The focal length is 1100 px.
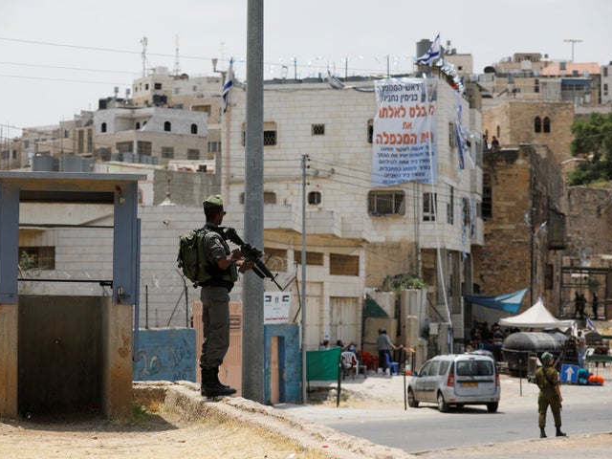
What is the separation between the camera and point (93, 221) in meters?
30.4

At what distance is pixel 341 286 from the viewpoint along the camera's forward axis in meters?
36.3

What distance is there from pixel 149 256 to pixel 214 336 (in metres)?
22.6

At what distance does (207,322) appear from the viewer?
8.77m

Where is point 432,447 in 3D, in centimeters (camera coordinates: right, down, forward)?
(200, 343, 1734)

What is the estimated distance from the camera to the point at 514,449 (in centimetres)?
1686

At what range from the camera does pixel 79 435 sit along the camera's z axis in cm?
793

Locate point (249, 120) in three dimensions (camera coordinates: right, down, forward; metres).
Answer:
(-0.50, -0.97, 9.71)

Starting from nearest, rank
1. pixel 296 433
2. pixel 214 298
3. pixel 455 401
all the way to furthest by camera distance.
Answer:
1. pixel 296 433
2. pixel 214 298
3. pixel 455 401

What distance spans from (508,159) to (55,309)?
47372 mm

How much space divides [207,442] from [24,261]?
20.5 metres

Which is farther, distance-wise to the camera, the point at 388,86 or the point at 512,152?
the point at 512,152

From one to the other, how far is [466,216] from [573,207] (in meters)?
31.5

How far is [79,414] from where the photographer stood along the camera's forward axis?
945 centimetres

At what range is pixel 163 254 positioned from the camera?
31.0 meters

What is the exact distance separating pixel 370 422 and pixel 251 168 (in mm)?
14088

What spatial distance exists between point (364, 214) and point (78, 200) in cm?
3731

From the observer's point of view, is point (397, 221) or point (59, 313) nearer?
point (59, 313)

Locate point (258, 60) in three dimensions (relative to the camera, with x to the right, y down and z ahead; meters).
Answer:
(-0.42, -1.49, 9.69)

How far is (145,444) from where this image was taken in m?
7.52

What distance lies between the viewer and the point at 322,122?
4738 cm

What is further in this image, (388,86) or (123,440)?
(388,86)

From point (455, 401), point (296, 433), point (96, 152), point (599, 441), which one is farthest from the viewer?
point (96, 152)
